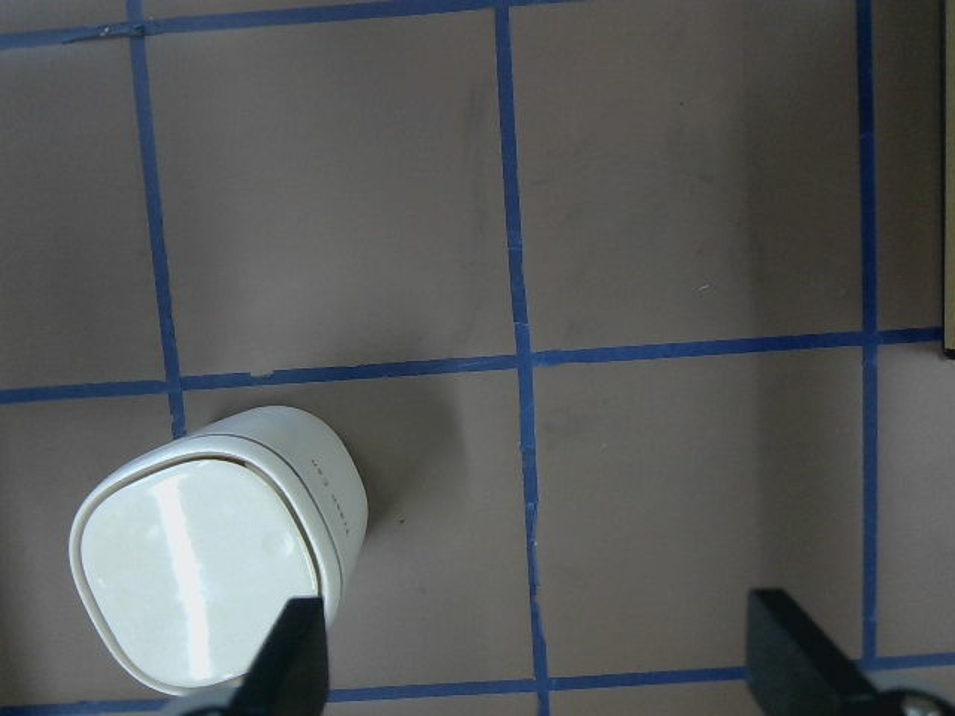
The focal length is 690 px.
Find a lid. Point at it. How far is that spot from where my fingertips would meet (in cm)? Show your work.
Where the fingertips would meet: pixel (533, 612), depth ≈ 16.0 cm
Lid: pixel (194, 552), depth ≈ 35.2 cm
Forward = object depth − fingertip depth = 35.2 − 16.0 = 19.2 cm
Right of the fingertips ≈ -16.0 cm
Down from the fingertips ≈ 4.2 cm
Distance = √(forward² + right² + down²) = √(19.2² + (-16.0)² + 4.2²) = 25.3 cm
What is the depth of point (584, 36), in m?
0.449
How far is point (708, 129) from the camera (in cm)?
45.6
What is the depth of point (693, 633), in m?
0.497
